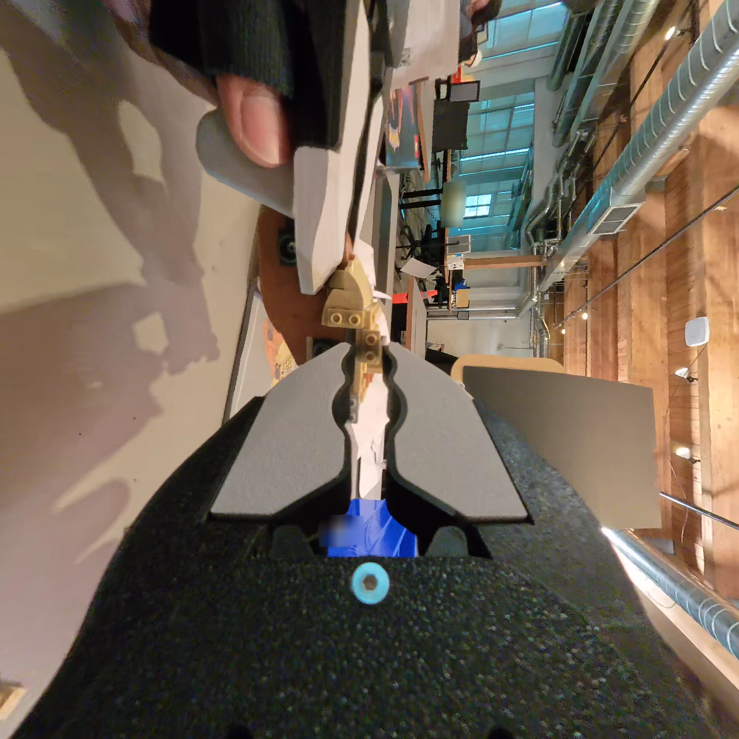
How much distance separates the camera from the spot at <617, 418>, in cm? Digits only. 62.9
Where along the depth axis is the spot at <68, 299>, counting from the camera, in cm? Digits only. 12.8
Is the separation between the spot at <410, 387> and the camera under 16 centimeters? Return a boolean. True
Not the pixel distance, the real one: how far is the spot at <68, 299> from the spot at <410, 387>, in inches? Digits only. 5.7
